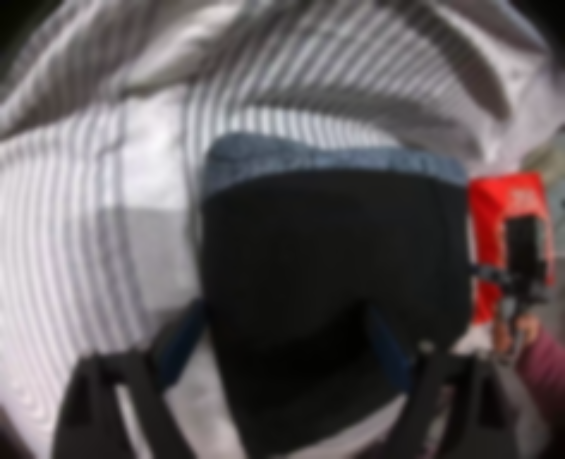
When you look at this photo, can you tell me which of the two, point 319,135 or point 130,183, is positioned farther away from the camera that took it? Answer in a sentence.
I think point 319,135.
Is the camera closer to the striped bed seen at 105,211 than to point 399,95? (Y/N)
Y
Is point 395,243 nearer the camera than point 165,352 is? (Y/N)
N
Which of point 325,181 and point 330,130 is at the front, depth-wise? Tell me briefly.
Should be point 325,181.
